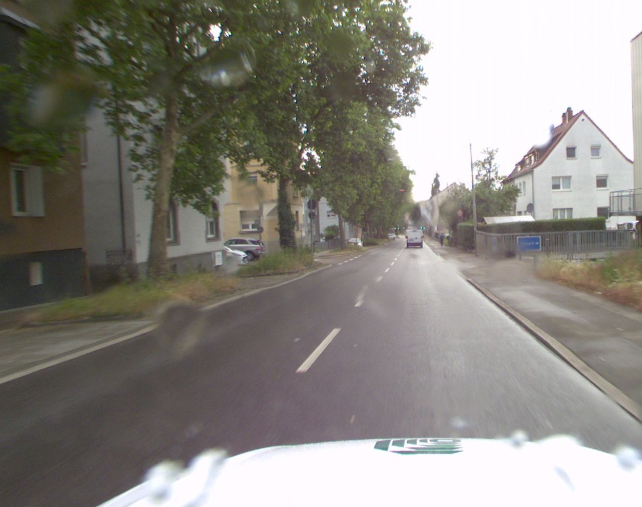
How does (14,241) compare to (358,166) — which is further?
(358,166)

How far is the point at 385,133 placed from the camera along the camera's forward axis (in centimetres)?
4967

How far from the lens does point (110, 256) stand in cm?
2402

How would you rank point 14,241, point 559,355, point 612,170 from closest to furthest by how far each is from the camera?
point 559,355 < point 14,241 < point 612,170

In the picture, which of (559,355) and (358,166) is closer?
(559,355)

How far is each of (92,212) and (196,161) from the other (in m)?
8.70

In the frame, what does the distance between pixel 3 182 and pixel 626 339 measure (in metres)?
16.5

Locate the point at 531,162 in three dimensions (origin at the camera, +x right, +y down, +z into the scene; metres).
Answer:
(20.95, -8.78, 49.28)

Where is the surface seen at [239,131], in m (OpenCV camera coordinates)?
(-2.76, -4.42, 20.10)

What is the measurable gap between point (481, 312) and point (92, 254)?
18538 millimetres

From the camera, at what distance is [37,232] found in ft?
58.8

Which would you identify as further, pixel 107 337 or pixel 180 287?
pixel 180 287

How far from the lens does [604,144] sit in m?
43.4

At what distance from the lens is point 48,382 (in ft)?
21.9

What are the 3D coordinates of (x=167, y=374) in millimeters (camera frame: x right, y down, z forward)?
(-1714, 1393, 6697)

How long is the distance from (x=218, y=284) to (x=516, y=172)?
1910 inches

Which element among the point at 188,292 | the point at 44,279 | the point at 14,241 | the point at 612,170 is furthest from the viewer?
the point at 612,170

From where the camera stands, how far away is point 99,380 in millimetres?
6654

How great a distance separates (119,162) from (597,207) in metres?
38.6

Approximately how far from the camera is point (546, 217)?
4475cm

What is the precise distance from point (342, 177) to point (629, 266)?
1373 inches

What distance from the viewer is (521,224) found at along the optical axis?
127 feet

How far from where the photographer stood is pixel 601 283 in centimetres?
1159
